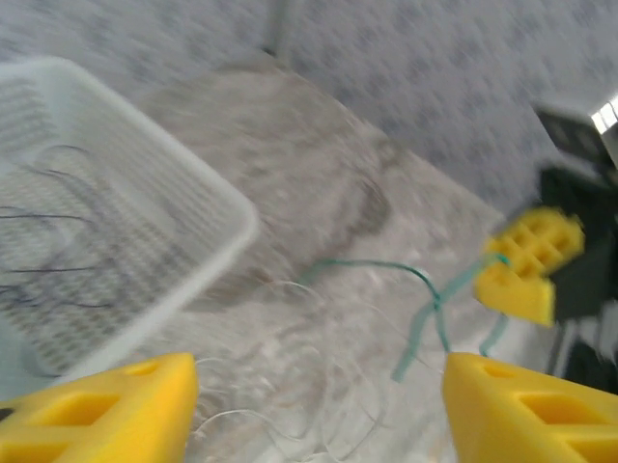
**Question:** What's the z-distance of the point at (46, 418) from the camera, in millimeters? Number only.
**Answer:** 64

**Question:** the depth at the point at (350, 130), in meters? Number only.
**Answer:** 0.68

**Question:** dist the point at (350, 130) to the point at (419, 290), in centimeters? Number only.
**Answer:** 32

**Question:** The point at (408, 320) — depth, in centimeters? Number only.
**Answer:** 48

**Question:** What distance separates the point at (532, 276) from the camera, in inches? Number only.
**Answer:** 8

